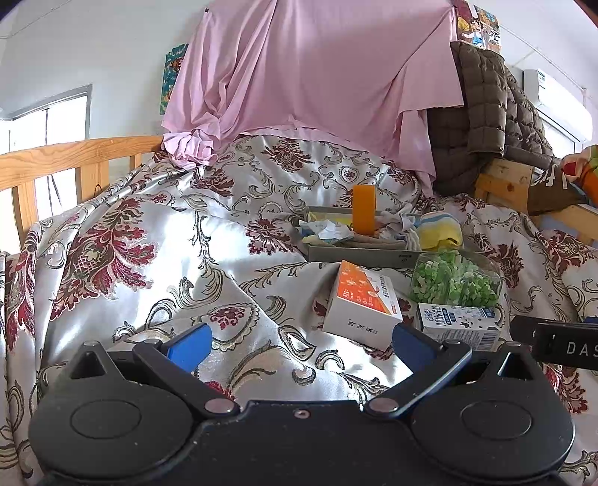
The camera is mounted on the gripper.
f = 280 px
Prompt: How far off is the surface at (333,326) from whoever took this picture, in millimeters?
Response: 291 mm

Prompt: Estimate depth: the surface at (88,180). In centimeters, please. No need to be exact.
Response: 46 cm

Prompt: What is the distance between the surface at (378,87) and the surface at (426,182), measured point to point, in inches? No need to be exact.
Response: 22 in

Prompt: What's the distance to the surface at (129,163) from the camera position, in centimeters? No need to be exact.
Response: 67 cm

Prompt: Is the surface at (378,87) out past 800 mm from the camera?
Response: yes

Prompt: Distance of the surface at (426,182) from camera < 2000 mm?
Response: yes

